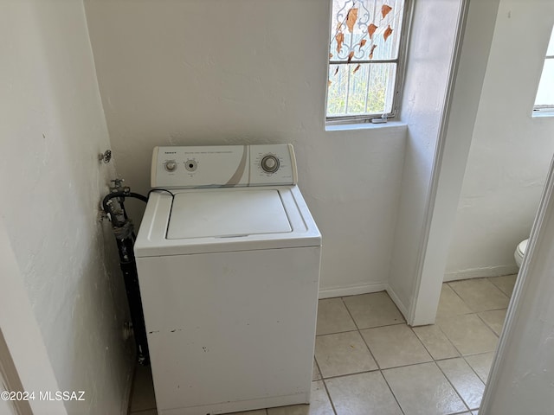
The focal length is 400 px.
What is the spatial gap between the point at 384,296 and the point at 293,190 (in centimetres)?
99

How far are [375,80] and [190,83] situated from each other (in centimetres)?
87

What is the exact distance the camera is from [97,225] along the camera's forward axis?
4.65 ft

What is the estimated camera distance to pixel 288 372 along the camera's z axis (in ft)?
4.97

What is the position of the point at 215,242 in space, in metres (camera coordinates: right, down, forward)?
(-0.19, 0.11, 1.23)

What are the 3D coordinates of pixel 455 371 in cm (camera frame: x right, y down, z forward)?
(79, 72, 177)

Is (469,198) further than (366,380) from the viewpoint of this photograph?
Yes

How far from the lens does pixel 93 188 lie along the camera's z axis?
1383mm

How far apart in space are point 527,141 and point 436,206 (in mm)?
750

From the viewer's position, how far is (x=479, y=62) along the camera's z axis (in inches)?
60.4

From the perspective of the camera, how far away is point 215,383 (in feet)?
4.86

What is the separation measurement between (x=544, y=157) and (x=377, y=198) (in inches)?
37.3

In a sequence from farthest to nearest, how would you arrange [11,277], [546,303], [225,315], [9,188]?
[225,315] > [546,303] > [9,188] > [11,277]

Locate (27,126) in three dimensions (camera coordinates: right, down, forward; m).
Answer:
(-0.56, -0.18, 0.91)

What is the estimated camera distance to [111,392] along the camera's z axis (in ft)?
4.60

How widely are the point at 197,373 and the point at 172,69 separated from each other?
45.6 inches

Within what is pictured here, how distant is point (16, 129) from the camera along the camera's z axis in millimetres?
858

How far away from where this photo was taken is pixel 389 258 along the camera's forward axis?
2.21 meters

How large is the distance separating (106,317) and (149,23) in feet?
3.58

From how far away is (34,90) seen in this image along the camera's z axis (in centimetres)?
97

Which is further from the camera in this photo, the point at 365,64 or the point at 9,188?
the point at 365,64

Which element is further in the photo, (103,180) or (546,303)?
(103,180)

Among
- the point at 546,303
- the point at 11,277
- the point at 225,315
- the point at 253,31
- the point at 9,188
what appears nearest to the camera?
the point at 11,277
